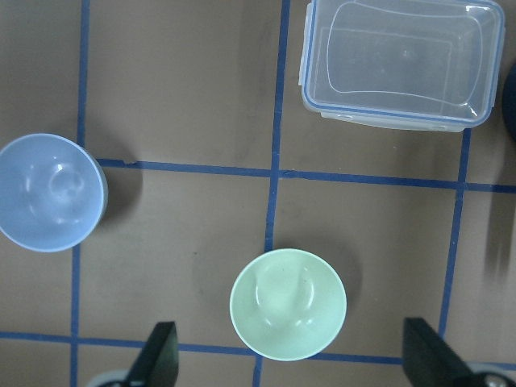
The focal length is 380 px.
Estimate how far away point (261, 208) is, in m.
0.47
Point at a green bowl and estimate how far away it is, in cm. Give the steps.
Pixel: (287, 300)
Endpoints: (230, 305), (346, 305)
Apparent size = 346 - 230 = 116 px
Real size: about 13.4 cm
Distance = focal length * real size / apparent size = 380 * 13.4 / 116 = 43.9 cm
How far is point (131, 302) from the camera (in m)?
0.49
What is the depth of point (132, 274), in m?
0.48
